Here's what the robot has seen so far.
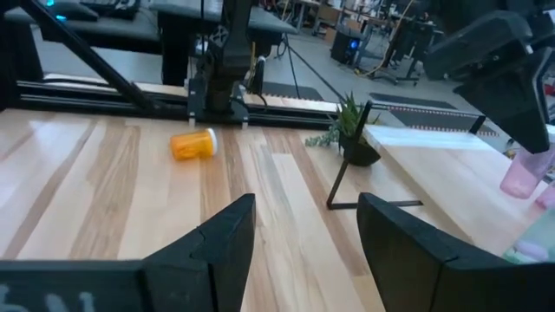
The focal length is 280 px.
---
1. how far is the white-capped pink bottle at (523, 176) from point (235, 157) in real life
~15.5 inches
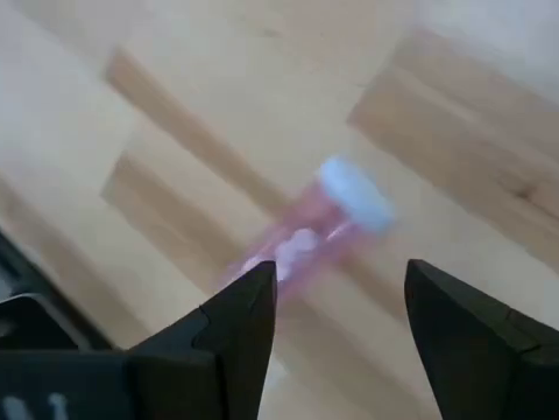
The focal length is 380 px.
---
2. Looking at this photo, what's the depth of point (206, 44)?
~5.6 inches
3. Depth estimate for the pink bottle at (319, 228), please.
~5.2 inches
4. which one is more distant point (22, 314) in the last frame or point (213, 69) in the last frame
point (22, 314) in the last frame
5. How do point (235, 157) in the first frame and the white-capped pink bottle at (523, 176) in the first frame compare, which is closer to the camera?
the white-capped pink bottle at (523, 176) in the first frame
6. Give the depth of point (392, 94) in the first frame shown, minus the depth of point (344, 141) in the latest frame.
150.5 inches
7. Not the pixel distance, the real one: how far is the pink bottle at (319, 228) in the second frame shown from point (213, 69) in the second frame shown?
~2.8 inches
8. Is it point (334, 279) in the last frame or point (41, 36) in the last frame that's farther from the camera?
point (41, 36) in the last frame
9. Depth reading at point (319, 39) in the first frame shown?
~214.6 inches
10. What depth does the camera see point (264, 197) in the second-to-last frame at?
~17.1 inches
